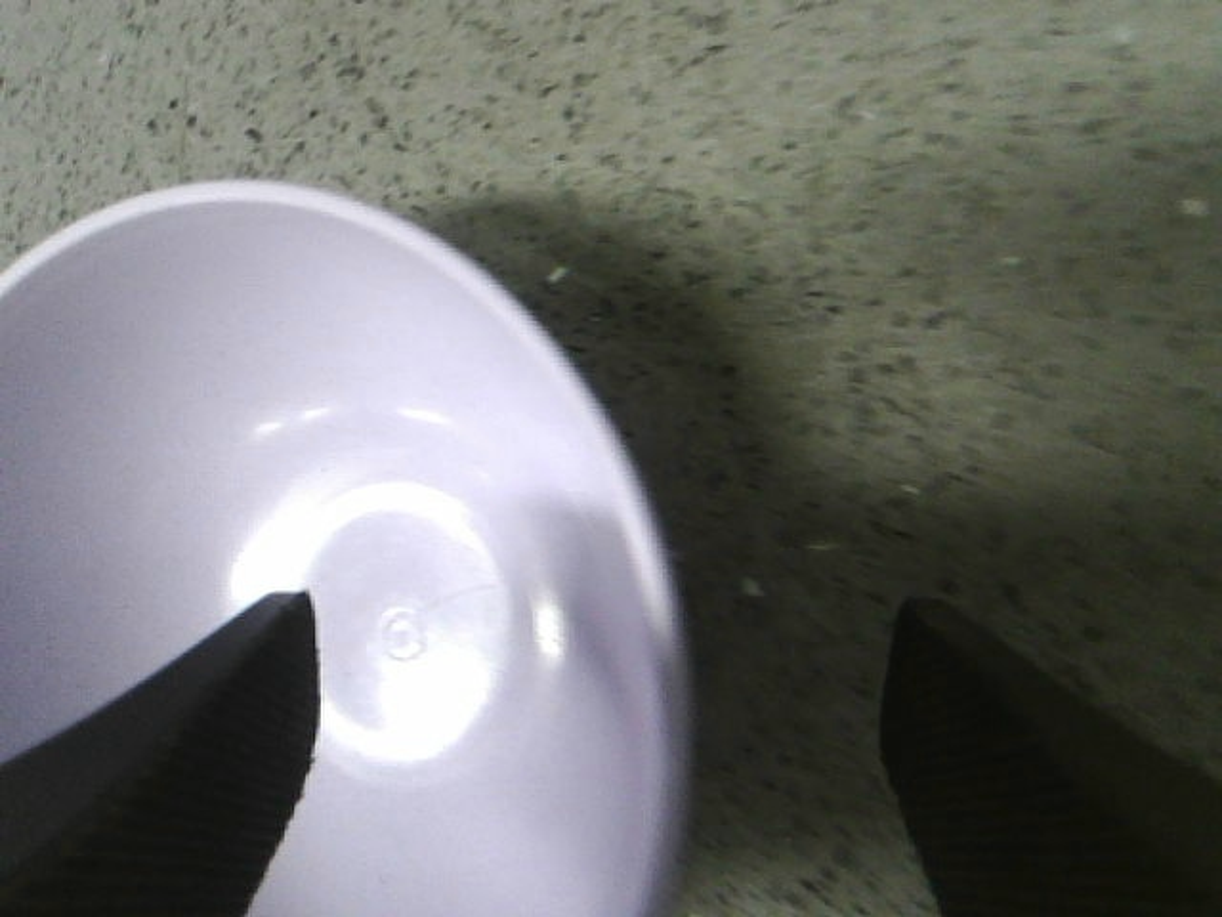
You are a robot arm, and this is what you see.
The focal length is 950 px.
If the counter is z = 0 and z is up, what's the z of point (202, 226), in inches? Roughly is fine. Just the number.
2

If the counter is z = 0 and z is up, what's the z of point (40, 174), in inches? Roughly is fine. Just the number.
0

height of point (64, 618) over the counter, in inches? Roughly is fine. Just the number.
1

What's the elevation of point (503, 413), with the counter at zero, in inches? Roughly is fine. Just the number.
1

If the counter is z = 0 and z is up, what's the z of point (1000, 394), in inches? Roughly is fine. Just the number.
0

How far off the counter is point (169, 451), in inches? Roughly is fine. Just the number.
1

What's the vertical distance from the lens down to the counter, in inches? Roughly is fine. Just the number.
6

